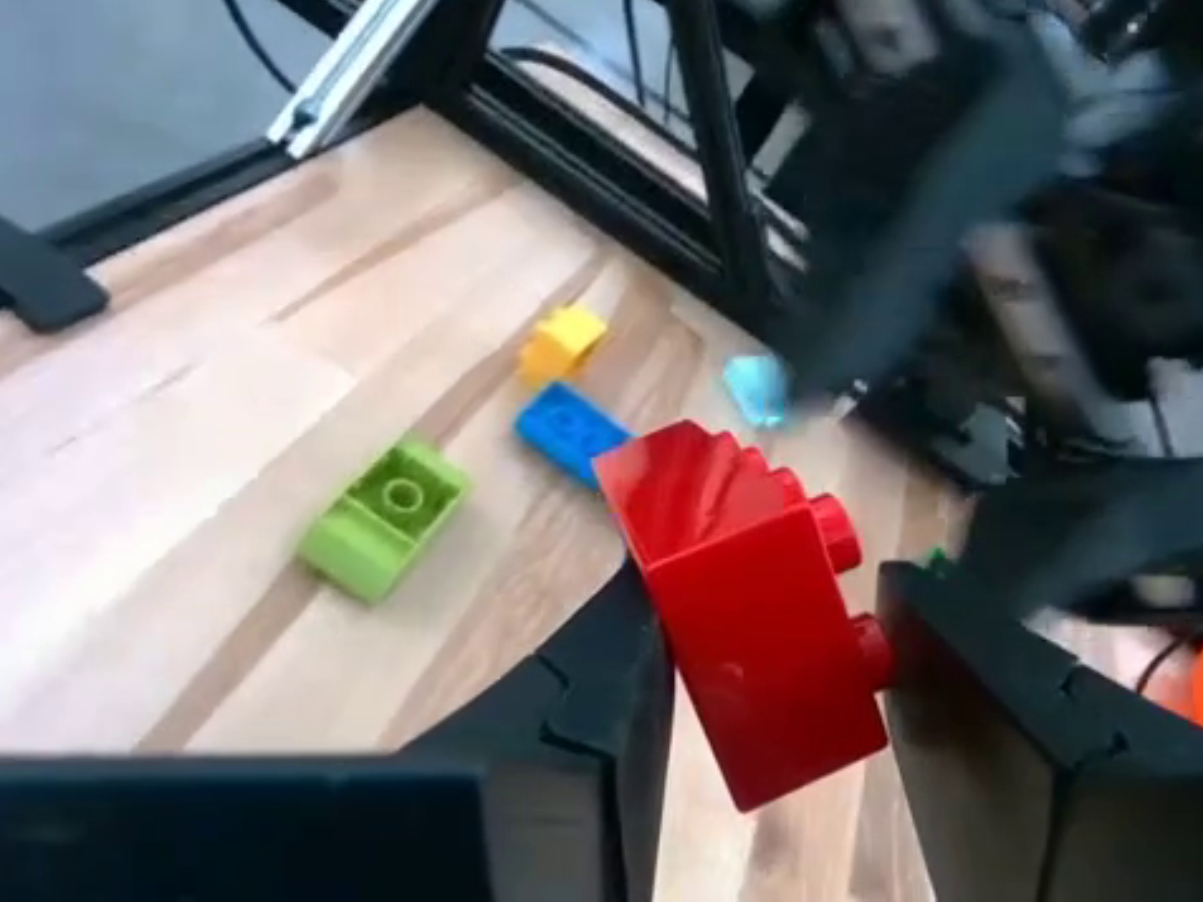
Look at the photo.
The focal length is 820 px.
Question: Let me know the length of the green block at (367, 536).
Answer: 2.3in

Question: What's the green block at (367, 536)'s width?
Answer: 1.3in

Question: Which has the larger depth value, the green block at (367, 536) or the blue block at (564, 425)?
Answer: The blue block

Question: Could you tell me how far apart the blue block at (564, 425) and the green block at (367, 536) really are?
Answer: 4.4in

